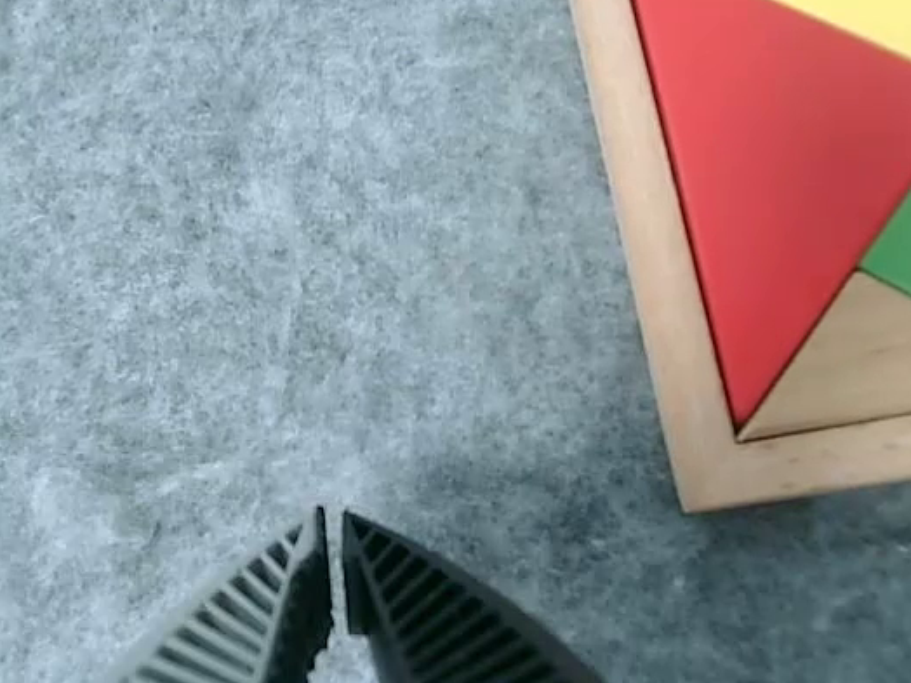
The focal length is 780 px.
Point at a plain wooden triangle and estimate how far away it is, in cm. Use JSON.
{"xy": [884, 355], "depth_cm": 12.2}
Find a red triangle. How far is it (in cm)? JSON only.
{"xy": [802, 129], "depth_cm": 13.0}
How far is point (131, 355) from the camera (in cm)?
16.5
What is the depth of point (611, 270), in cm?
14.3
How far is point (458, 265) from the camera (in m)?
0.150
